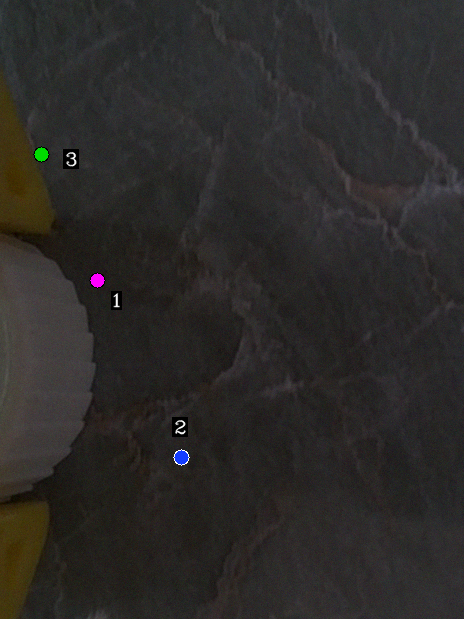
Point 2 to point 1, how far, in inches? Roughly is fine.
1 in
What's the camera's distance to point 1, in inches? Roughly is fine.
4 in
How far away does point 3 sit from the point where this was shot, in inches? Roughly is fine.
4 in
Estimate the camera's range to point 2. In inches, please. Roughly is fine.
3 in
